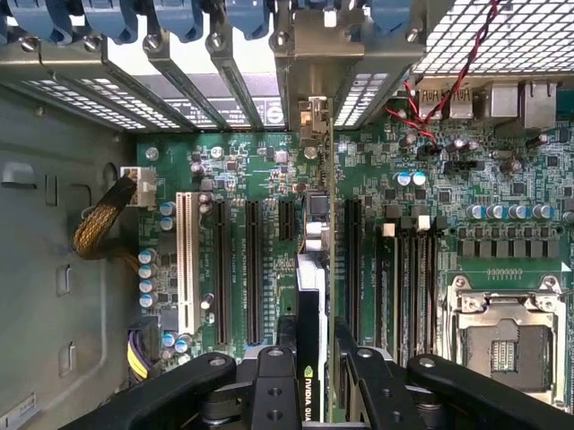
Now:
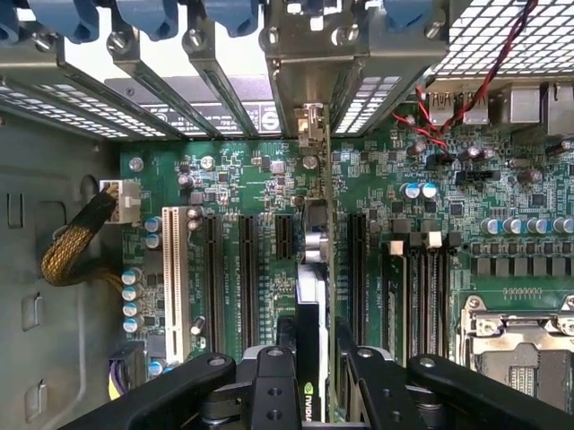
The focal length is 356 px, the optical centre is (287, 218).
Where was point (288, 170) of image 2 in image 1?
[290, 160]
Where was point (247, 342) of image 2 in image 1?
[252, 318]
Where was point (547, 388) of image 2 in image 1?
[526, 360]
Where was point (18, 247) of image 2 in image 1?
[53, 223]
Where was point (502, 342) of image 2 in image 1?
[485, 318]
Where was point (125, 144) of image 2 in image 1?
[141, 135]
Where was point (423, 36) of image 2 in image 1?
[405, 40]
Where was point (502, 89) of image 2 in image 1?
[485, 86]
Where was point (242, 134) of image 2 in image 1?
[249, 127]
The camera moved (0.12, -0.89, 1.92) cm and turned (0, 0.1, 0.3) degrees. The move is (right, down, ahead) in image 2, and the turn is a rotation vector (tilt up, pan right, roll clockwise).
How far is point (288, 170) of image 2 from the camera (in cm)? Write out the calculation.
In image 1: (290, 160)
Lens distortion: small
With the camera's turn undone = (290, 160) rotated by (0, -0.1, -0.3) degrees = (289, 160)
Shift in y = 160 - 170 = -10 px
Pixels from centre = 160 - 218 = -58 px
Depth = (focal length * move down - pixels from centre * move ahead) / shift = (356 * (-0.89) - (-58) * 1.92) / (-10) = (-316.84 - (-111.36)) / (-10) = -205.48 / (-10) = 20.5 cm
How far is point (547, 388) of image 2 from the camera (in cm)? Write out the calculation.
In image 1: (526, 360)
Lens distortion: small
With the camera's turn undone = (526, 360) rotated by (0, -0.1, -0.3) degrees = (526, 359)
Shift in y = 359 - 388 = -29 px
Pixels from centre = 359 - 218 = 141 px
Depth = (focal length * move down - pixels from centre * move ahead) / shift = (356 * (-0.89) - 141 * 1.92) / (-29) = (-316.84 - 270.72) / (-29) = -587.56 / (-29) = 20.3 cm
